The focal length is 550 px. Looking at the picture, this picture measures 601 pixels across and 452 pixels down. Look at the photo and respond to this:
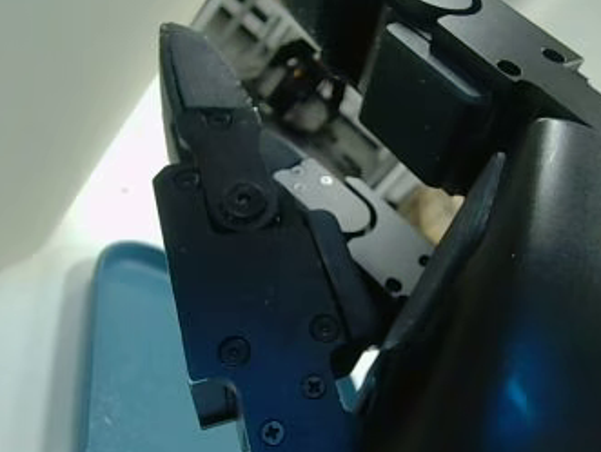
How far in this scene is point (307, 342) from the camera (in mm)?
78

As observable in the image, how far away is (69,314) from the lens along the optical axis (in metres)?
0.27

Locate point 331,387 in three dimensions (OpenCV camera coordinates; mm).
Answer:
(4, 22, 74)

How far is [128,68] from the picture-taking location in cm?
21.4

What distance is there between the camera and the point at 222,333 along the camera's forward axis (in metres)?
0.08

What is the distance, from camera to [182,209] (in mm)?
88

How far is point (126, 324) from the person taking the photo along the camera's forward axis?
28.2 centimetres

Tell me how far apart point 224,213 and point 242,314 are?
0.056 feet

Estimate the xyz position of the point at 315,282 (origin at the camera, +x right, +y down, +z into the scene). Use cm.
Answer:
(0.2, 0.9, 8.3)

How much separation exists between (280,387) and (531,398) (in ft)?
0.12

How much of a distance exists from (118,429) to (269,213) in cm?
18.2

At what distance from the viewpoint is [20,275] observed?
0.27 meters

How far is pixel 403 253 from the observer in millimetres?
92

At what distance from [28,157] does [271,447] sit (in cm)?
19.1

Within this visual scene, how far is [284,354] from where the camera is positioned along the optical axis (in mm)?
77

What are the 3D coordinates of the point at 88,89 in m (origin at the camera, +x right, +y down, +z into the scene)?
(-0.078, -0.050, 0.215)
